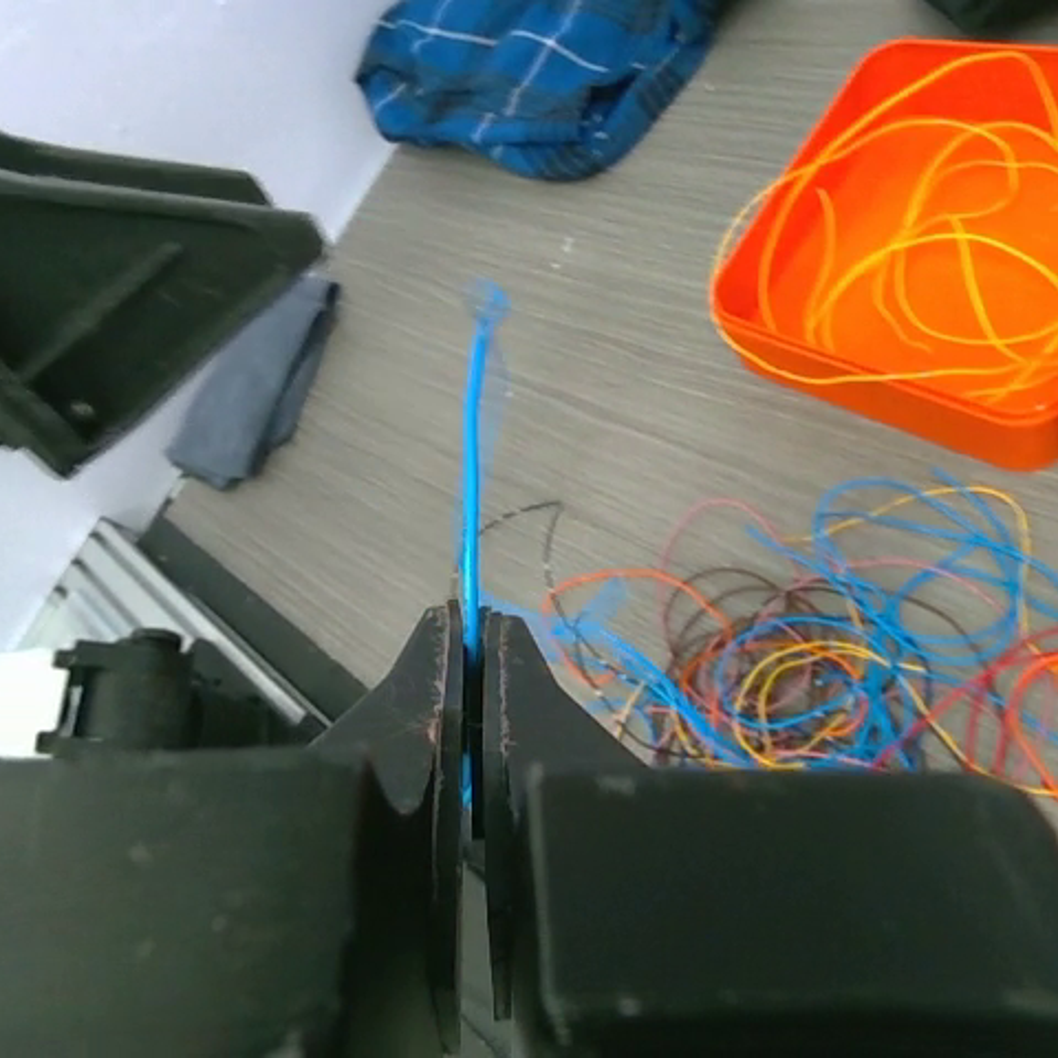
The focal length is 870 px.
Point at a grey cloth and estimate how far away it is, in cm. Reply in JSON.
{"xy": [245, 408], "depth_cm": 69.8}
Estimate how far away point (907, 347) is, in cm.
45.3
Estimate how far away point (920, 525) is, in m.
0.419
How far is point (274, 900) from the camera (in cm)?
4.1
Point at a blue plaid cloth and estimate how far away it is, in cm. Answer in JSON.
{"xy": [549, 87], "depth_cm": 62.3}
